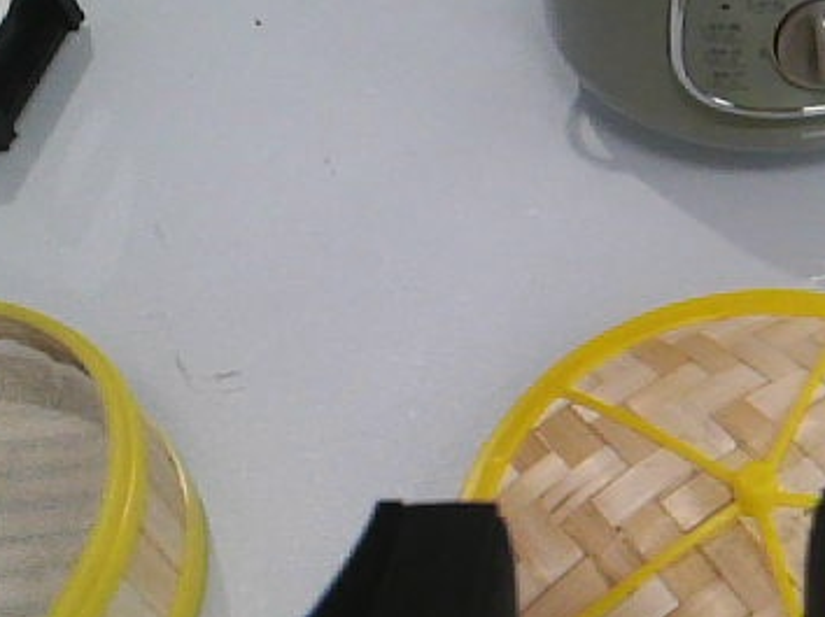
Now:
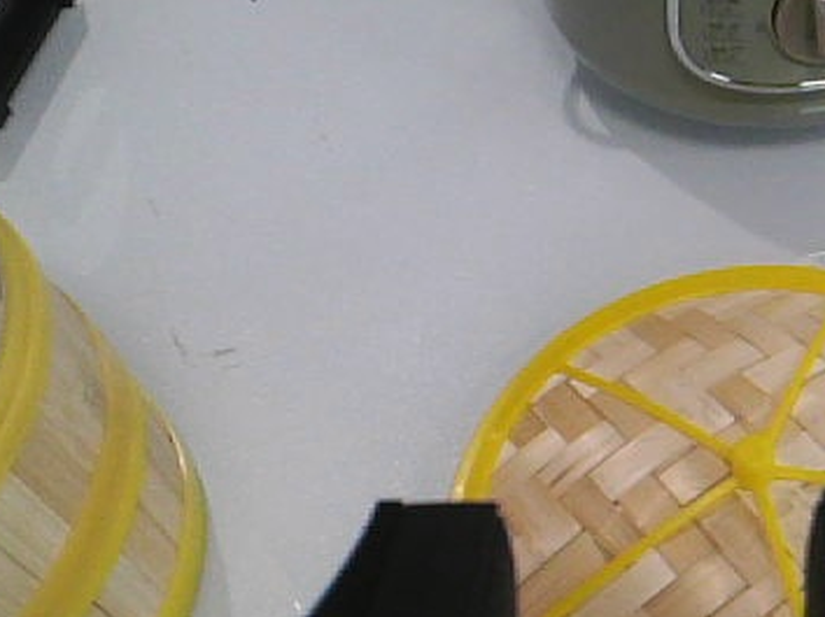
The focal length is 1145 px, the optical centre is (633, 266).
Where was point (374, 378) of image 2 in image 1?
[376, 401]
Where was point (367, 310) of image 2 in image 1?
[369, 334]
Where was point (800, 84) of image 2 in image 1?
[802, 109]
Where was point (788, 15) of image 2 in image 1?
[790, 41]
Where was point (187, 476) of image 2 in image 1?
[189, 500]
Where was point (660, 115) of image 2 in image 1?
[663, 138]
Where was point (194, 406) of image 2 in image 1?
[196, 429]
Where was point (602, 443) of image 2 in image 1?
[605, 468]
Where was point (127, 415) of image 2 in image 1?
[129, 440]
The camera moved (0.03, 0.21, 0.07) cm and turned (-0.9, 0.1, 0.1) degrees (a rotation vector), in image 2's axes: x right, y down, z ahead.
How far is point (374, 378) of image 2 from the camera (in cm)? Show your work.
Match in image 1: (376, 401)
Lens distortion: small
With the camera's turn undone = (376, 401) rotated by (0.9, -0.1, -0.1) degrees = (375, 383)
Parallax in y = 383 − 378 = 5 px, too small to triangulate
Depth ≈ 48.1 cm
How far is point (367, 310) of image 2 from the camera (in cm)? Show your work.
Match in image 1: (369, 334)
Lens distortion: small
With the camera's turn undone = (369, 334) rotated by (0.9, -0.1, -0.1) degrees = (367, 316)
Parallax in y = 316 − 310 = 6 px, too small to triangulate
Depth ≈ 50.6 cm
